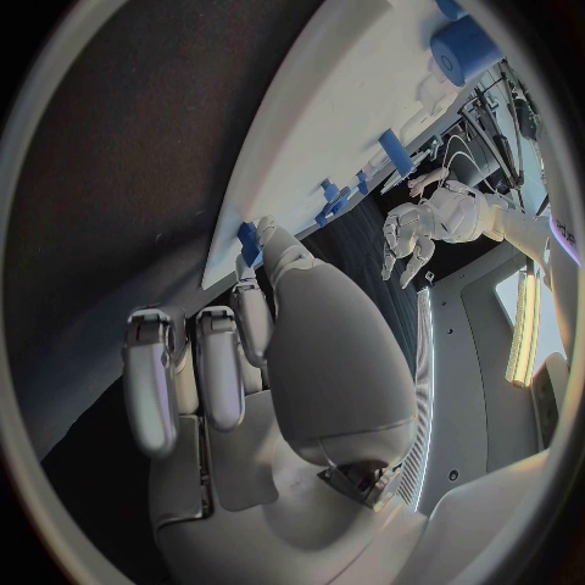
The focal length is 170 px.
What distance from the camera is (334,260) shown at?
0.964m

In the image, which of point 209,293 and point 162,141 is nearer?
point 162,141

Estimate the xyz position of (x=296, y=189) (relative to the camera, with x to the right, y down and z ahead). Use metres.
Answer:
(0.006, -0.054, 0.101)

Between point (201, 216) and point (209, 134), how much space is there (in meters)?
0.045

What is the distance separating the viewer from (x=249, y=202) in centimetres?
7.8

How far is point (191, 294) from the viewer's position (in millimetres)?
168

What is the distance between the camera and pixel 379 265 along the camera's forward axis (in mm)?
1454

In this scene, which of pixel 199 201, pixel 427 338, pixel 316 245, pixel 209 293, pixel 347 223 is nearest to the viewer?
pixel 199 201

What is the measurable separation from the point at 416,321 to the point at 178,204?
258.4 cm

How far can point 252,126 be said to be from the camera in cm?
5.6

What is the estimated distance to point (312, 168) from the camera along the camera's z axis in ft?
0.291

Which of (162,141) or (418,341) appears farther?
(418,341)

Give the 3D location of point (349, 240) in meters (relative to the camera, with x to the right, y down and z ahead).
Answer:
(0.463, -0.313, 1.173)

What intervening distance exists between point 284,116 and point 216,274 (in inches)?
5.58

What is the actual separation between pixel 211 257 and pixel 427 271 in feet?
10.485

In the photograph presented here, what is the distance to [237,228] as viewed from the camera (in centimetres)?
11.5

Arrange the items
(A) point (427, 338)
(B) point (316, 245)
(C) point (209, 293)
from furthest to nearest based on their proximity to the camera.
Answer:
(A) point (427, 338) → (B) point (316, 245) → (C) point (209, 293)

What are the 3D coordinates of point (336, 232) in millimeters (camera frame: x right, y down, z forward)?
(344, -339, 1100)

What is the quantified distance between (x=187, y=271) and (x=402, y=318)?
191.9cm

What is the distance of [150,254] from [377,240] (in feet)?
6.361

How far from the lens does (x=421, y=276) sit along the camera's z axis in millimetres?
2273

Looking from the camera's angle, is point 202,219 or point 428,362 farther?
point 428,362

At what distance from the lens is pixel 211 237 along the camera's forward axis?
11.2cm
